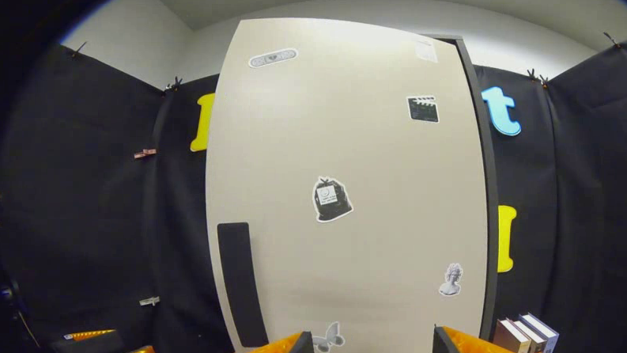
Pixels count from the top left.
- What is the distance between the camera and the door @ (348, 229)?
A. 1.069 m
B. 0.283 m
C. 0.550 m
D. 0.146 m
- B
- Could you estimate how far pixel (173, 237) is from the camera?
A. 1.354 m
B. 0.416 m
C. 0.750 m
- C
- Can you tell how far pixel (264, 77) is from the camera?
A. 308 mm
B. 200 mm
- A
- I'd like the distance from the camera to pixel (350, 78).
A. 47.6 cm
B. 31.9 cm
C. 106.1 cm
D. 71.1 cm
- B
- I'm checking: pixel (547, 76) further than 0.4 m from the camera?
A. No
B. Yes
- B
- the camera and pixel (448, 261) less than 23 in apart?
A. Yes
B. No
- A
